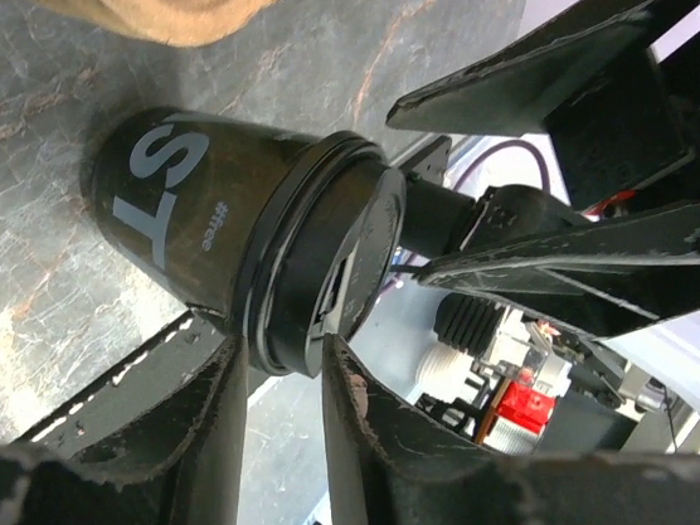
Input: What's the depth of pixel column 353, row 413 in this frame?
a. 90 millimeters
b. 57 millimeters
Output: a
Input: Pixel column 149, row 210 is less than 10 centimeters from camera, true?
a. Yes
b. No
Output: b
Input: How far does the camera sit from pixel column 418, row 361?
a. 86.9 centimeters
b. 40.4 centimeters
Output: a
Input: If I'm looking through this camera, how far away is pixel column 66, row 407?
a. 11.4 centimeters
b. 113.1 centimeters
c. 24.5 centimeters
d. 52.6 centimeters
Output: c
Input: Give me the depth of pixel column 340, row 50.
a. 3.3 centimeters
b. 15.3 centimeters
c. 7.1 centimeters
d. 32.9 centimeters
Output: d
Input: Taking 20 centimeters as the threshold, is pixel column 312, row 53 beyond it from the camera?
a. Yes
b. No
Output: a
